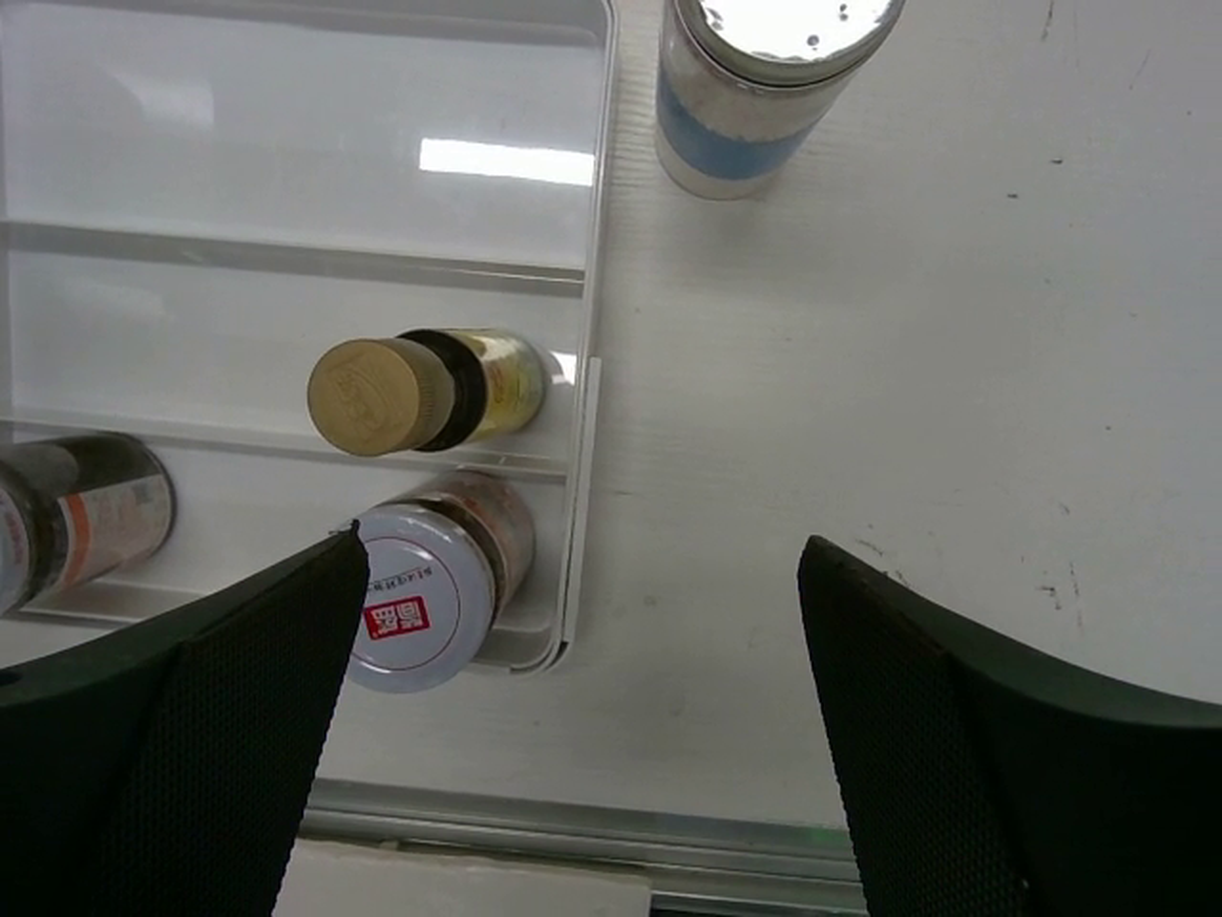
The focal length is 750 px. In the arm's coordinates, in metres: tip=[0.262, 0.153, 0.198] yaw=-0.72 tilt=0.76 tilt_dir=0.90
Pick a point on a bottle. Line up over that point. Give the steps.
Bottle: at (86, 501)
Where the gripper would land: (618, 452)
Gap right in the image: about -0.203 m
Gap up in the image: about -0.014 m
Image right, in the arm's axes = (cos(yaw), sin(yaw)) = (cos(-0.72), sin(-0.72)) = (0.752, -0.659)
Image up, in the arm's axes = (-sin(yaw), cos(yaw)) = (0.659, 0.752)
Move = gap right * image right + gap up * image up = -0.203 * (0.752, -0.659) + (-0.014) * (0.659, 0.752) = (-0.162, 0.123) m
Target = tip + move = (0.262, 0.153) + (-0.162, 0.123) = (0.100, 0.276) m
Length of the move = sqrt((-0.162)^2 + 0.123^2) = 0.203 m
Lined up already (within 0.02 m)? 0.203 >= 0.02, so no
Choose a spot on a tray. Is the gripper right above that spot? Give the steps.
Tray: at (249, 186)
Where the gripper would land: (618, 452)
Gap right in the image: about -0.159 m
Gap up in the image: about 0.115 m
Image right, in the arm's axes = (cos(yaw), sin(yaw)) = (cos(-0.72), sin(-0.72)) = (0.752, -0.659)
Image up, in the arm's axes = (-sin(yaw), cos(yaw)) = (0.659, 0.752)
Move = gap right * image right + gap up * image up = -0.159 * (0.752, -0.659) + 0.115 * (0.659, 0.752) = (-0.044, 0.191) m
Target = tip + move = (0.262, 0.153) + (-0.044, 0.191) = (0.218, 0.344) m
Length of the move = sqrt((-0.044)^2 + 0.191^2) = 0.196 m
Lined up (within 0.02 m)? 0.196 >= 0.02, so no
